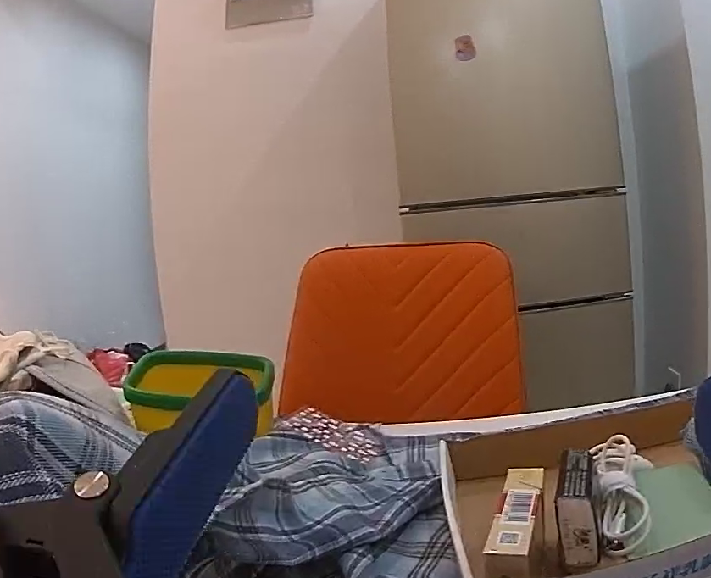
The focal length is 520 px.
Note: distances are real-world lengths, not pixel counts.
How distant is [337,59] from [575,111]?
0.854 m

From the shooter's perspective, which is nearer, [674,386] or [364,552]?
[364,552]

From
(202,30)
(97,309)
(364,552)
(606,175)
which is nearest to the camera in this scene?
(364,552)

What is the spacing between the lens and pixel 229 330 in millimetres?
1767

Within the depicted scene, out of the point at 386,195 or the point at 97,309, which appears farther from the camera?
the point at 97,309

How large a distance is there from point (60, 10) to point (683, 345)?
3552 mm

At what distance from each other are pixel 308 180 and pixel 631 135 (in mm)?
1071

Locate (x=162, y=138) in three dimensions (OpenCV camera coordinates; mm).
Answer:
(-702, -498, 1702)

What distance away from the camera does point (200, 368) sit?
50.4 centimetres

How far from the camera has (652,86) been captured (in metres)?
1.264

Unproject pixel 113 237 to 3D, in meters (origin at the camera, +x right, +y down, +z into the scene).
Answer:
(-1.614, -0.282, 3.162)

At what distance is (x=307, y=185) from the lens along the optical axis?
64.87 inches

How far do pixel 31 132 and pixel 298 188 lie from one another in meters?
1.935

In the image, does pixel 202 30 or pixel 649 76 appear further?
pixel 202 30

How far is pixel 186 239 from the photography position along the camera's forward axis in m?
1.740

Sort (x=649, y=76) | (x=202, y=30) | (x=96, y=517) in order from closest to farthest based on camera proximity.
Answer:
(x=96, y=517), (x=649, y=76), (x=202, y=30)

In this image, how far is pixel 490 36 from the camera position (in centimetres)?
102.6

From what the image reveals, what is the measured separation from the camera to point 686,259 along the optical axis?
1205mm

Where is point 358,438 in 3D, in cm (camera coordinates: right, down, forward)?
(-0.1, 14.0, 47.8)

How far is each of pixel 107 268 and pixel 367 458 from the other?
3124 millimetres

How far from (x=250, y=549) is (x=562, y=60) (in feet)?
3.681

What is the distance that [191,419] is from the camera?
0.319 feet

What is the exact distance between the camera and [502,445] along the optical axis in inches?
15.36
